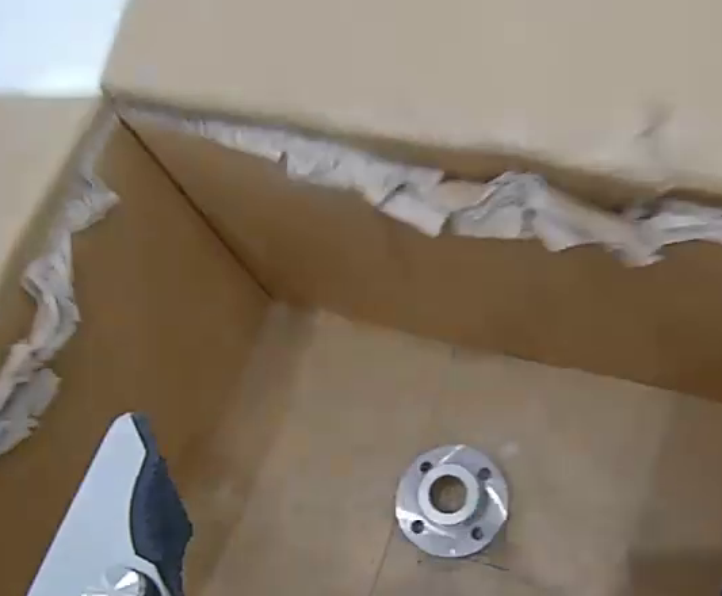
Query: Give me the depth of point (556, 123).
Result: approximately 20.5 cm
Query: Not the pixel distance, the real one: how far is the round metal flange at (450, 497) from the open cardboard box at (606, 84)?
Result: approximately 20.3 cm
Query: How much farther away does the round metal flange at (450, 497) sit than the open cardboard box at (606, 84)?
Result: approximately 11.0 cm
